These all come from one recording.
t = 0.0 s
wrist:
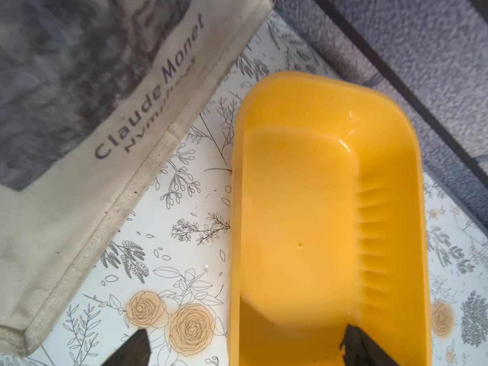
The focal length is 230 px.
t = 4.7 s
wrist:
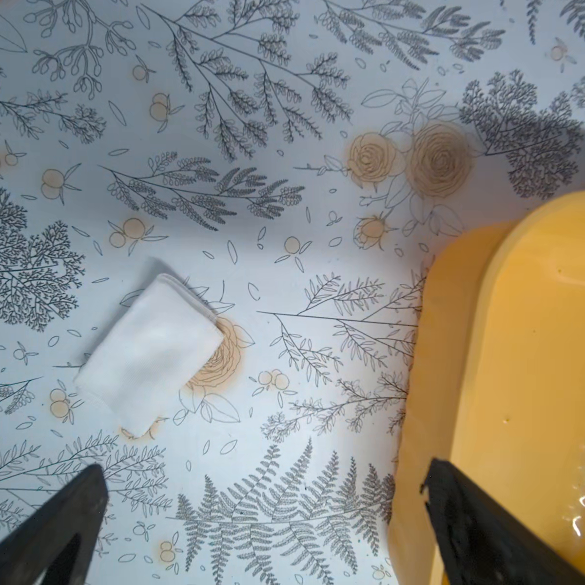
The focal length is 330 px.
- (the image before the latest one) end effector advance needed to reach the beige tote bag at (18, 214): 3.1 centimetres
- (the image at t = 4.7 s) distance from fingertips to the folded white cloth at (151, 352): 10.4 centimetres
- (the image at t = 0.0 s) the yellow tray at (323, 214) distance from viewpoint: 24.8 centimetres
